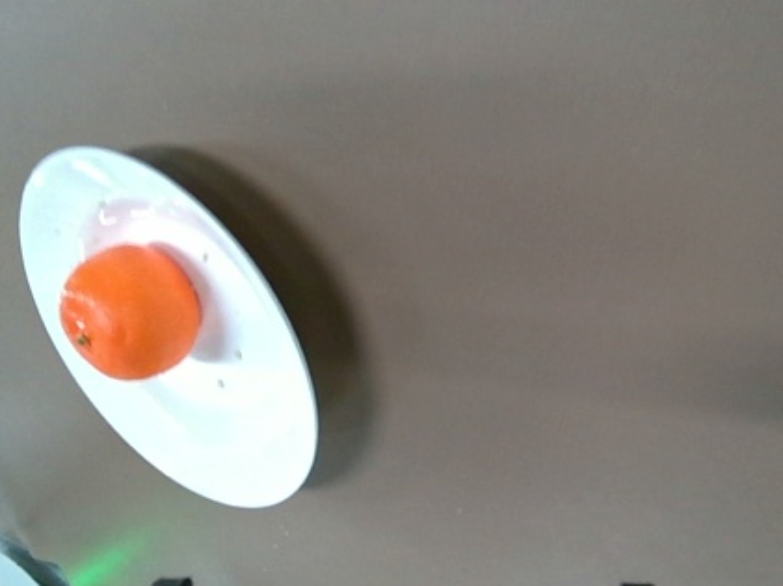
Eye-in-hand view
Input: The orange at <131, 315> narrower than 15 cm?
Output: yep
Input: With respect to the image's vertical axis, is the orange at <131, 315> displaced down or up from the white plate at <225, 423>?
Output: up
Input: right or left: to end up in the horizontal centre of the frame, which way does the white plate at <225, 423> move?
Output: right
